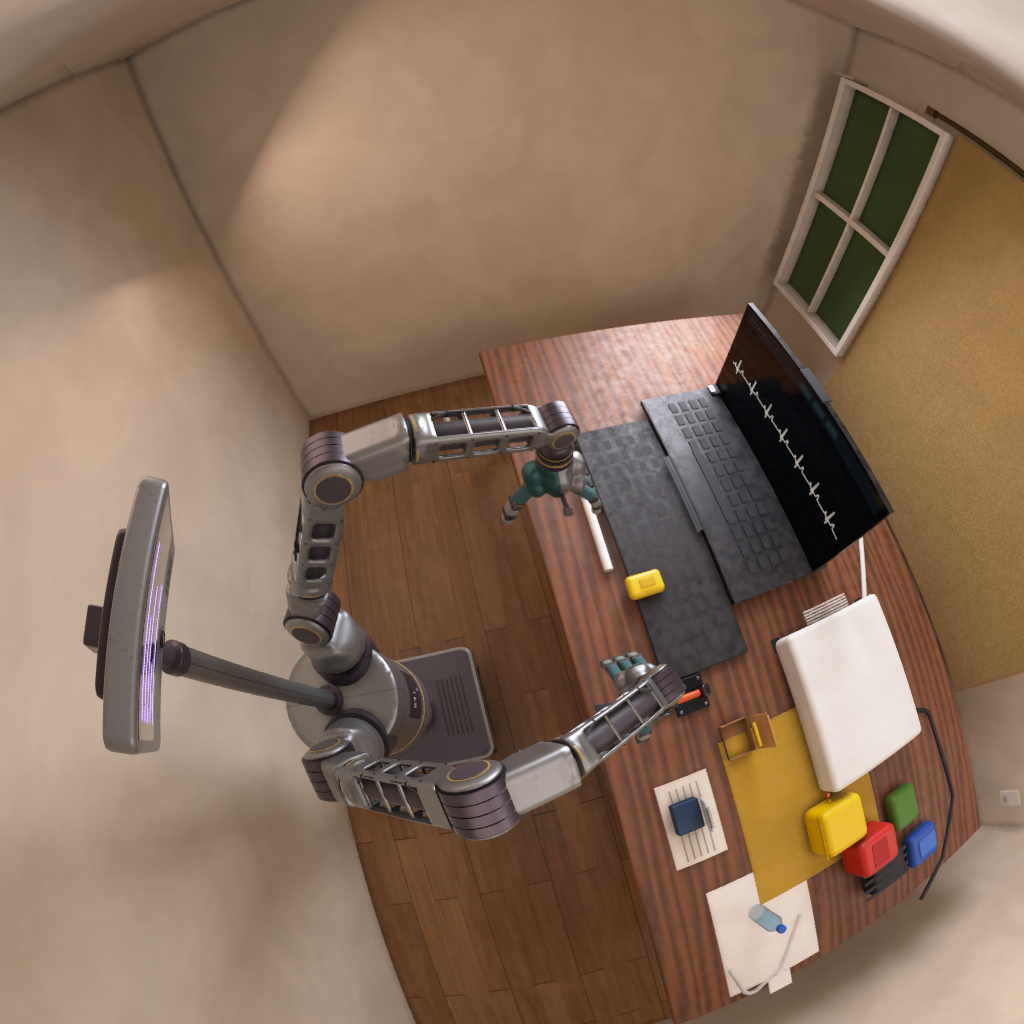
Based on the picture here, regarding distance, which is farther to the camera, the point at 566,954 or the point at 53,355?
the point at 566,954

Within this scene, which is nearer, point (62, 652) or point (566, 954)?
point (62, 652)

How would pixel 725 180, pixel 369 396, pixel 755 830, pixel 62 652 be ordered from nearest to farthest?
pixel 62 652 → pixel 755 830 → pixel 725 180 → pixel 369 396

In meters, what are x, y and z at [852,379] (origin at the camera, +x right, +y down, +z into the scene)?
(2.166, -0.843, 2.273)

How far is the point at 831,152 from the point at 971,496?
2.121 metres

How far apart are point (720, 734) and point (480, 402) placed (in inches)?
97.45

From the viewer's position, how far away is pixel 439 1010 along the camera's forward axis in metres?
1.356

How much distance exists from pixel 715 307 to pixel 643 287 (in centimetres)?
72.4

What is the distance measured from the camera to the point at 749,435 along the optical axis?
185.2 centimetres

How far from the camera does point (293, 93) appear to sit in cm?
122.6

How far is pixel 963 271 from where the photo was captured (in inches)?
47.38

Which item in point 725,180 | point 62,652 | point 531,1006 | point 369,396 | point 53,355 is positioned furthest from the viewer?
point 369,396

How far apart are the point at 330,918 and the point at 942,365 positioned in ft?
12.814

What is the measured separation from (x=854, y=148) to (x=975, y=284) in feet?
3.581

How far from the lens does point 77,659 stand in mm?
717

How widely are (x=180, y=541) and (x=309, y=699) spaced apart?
32.86 inches

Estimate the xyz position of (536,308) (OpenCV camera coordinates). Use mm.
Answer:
(158, -1314, 2761)

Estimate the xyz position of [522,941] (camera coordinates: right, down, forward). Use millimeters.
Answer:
(52, 2145, 1579)

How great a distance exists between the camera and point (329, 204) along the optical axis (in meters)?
1.791

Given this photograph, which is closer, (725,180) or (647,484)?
(647,484)

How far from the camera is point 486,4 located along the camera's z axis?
106.5 cm

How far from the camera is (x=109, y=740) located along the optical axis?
264mm

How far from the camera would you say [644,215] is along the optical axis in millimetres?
2252
